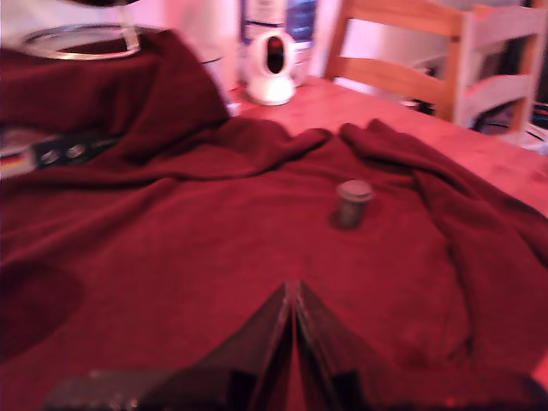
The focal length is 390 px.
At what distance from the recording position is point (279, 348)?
9.2 cm

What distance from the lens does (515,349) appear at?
0.284 metres

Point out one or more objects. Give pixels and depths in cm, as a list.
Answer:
- capsule (351,203): 39.6 cm
- wooden chair (394,74): 85.9 cm
- cloth (170,257): 35.9 cm

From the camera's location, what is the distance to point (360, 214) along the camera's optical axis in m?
0.407

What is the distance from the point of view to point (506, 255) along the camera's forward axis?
0.359 meters

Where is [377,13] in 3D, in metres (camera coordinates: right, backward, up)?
(0.209, -0.806, 0.406)

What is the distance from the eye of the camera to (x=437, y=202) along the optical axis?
1.435ft

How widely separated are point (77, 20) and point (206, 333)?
617 millimetres

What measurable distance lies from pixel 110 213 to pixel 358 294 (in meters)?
0.254

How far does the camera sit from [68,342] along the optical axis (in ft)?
0.922

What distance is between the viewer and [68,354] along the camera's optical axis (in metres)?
0.273

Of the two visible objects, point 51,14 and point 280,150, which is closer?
point 280,150

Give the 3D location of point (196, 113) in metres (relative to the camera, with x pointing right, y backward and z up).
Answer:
(-0.099, -0.481, 0.119)

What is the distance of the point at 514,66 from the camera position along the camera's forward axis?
1090 millimetres

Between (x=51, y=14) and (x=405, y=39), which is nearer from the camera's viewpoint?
(x=51, y=14)

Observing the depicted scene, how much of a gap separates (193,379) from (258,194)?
399 millimetres

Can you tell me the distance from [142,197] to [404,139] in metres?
0.357

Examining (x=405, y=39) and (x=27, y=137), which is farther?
(x=405, y=39)
